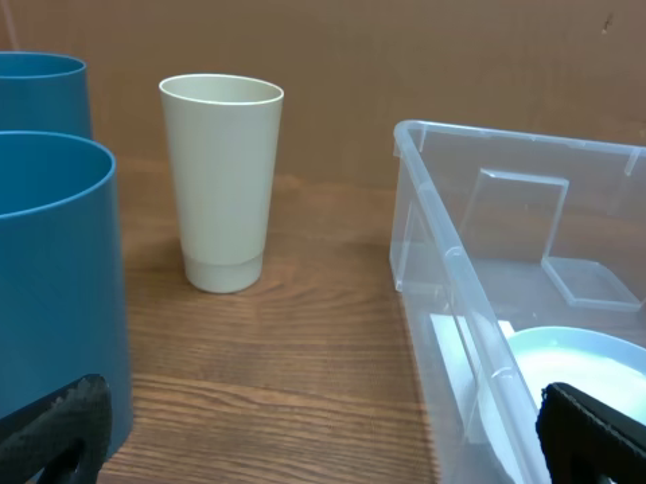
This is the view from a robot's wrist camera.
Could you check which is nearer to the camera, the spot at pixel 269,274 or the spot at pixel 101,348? spot at pixel 101,348
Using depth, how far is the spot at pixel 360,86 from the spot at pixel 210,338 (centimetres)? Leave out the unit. 37.2
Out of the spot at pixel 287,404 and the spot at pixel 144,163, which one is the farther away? spot at pixel 144,163
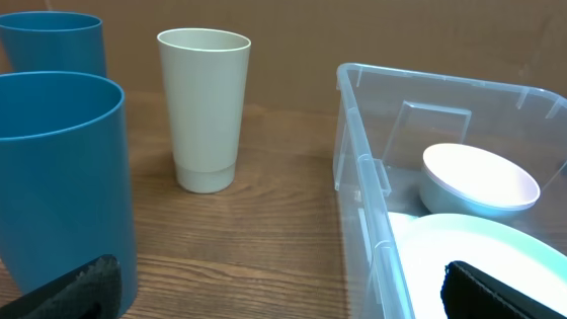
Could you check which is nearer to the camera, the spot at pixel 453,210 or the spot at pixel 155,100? spot at pixel 453,210
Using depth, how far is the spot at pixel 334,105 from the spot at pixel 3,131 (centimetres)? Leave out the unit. 49.8
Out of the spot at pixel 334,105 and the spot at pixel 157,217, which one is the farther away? spot at pixel 334,105
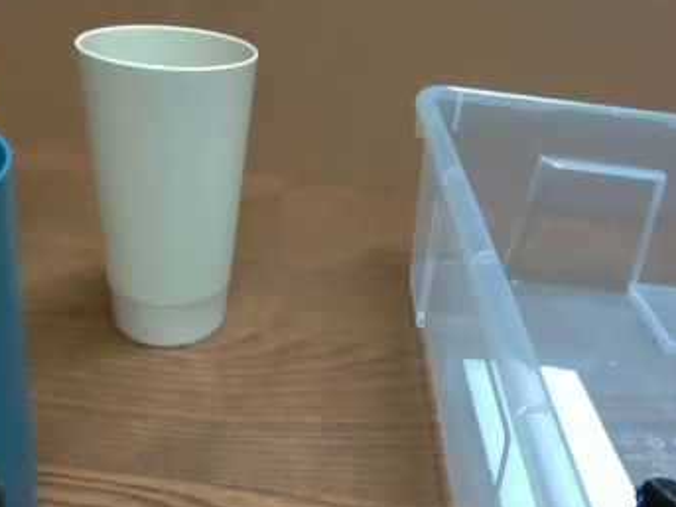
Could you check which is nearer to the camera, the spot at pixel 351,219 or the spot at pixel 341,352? spot at pixel 341,352
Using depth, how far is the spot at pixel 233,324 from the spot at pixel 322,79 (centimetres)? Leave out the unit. 27.0
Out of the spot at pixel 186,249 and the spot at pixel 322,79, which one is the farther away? spot at pixel 322,79
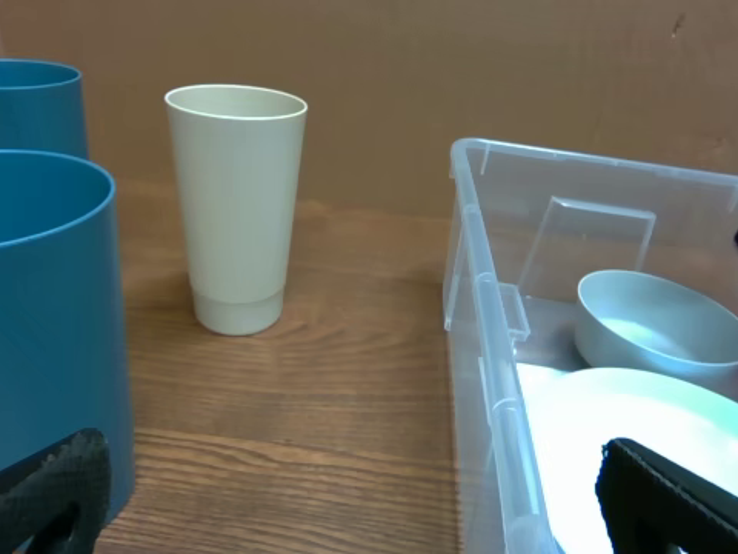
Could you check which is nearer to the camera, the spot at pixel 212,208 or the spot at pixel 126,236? spot at pixel 212,208
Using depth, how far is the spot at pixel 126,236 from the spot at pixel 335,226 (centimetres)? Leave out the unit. 21.5
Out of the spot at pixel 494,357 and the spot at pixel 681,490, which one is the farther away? spot at pixel 494,357
